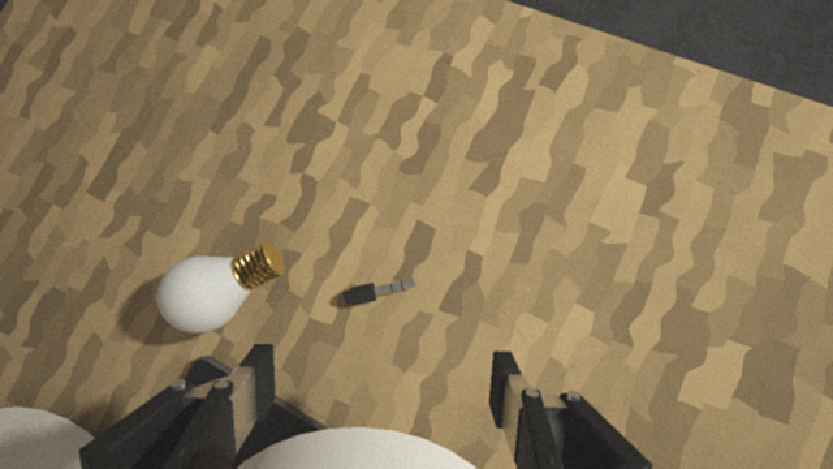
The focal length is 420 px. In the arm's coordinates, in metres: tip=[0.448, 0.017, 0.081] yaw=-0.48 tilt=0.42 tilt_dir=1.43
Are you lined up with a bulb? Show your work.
Bulb: pixel (214, 287)
Going straight down, the gripper lands at: (415, 351)
Gap right in the picture ≈ -0.126 m
Gap up in the picture ≈ 0.039 m
Picture right, in the arm's axes = (cos(yaw), sin(yaw)) = (cos(-0.48), sin(-0.48)) = (0.887, -0.462)
Picture up, in the arm's axes = (-sin(yaw), cos(yaw)) = (0.462, 0.887)
Move = gap right * picture right + gap up * picture up = -0.126 * (0.887, -0.462) + 0.039 * (0.462, 0.887) = (-0.094, 0.093) m
New position = tip + move = (0.448, 0.017) + (-0.094, 0.093) = (0.354, 0.110) m
Distance to move = sqrt((-0.094)^2 + 0.093^2) = 0.132 m
Lined up (within 0.02 m)? 0.132 >= 0.02, so no
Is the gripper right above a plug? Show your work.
Plug: pixel (372, 291)
Going straight down, the gripper lands at: (415, 351)
Gap right in the picture ≈ -0.029 m
Gap up in the picture ≈ 0.040 m
Picture right, in the arm's axes = (cos(yaw), sin(yaw)) = (cos(-0.48), sin(-0.48)) = (0.887, -0.462)
Picture up, in the arm's axes = (-sin(yaw), cos(yaw)) = (0.462, 0.887)
Move = gap right * picture right + gap up * picture up = -0.029 * (0.887, -0.462) + 0.040 * (0.462, 0.887) = (-0.007, 0.049) m
New position = tip + move = (0.448, 0.017) + (-0.007, 0.049) = (0.441, 0.066) m
Distance to move = sqrt((-0.007)^2 + 0.049^2) = 0.049 m
Lined up (within 0.02 m)? 0.049 >= 0.02, so no
